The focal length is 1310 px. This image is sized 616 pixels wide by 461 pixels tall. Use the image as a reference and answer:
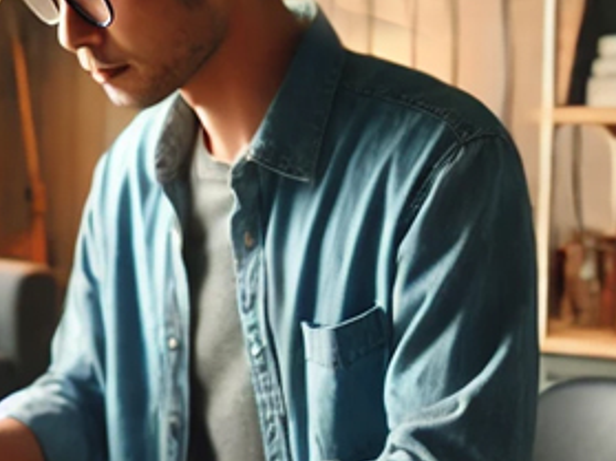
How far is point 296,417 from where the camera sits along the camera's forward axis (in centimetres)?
130

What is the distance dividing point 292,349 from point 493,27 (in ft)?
7.04

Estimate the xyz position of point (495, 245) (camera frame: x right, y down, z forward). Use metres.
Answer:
(0.16, 0.01, 1.17)

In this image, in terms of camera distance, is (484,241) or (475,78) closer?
(484,241)

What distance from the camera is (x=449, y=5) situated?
337 cm

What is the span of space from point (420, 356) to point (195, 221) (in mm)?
377

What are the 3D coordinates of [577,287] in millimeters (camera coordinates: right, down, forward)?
(558, 119, 2836)

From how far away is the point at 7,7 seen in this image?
170 inches

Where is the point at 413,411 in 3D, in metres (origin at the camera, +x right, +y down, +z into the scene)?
(0.09, 0.15, 1.14)

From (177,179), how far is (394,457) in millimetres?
478

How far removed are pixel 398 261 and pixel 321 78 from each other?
231 millimetres

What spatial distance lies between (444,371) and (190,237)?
0.40 metres

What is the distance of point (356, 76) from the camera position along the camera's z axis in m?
1.34

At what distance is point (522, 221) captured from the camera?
3.95 feet

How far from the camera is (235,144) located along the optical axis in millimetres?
1414

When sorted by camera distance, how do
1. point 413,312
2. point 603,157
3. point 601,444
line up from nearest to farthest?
point 413,312 → point 601,444 → point 603,157

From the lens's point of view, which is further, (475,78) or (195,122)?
(475,78)

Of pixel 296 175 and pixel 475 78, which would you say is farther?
pixel 475 78

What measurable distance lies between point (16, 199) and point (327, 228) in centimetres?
338

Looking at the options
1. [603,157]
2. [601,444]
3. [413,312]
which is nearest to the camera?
[413,312]

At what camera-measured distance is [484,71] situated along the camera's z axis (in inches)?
131

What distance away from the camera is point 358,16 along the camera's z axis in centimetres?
354

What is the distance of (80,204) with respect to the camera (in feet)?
14.0
